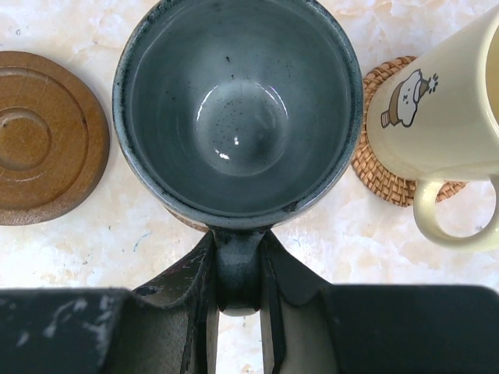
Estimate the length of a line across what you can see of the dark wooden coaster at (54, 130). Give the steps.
Real size ≈ 9.7 cm
Edges: (54, 63), (54, 217)
Apparent size = 217 − 63 = 154 px
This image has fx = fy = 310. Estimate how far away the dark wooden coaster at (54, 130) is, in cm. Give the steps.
Depth = focal length × real size ÷ apparent size = 310 × 9.7 ÷ 154 = 19.5 cm
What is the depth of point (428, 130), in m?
0.150
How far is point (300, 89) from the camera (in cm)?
12.5
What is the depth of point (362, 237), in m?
0.219
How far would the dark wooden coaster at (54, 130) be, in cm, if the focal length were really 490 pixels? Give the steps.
Depth = focal length × real size ÷ apparent size = 490 × 9.7 ÷ 154 = 30.9 cm
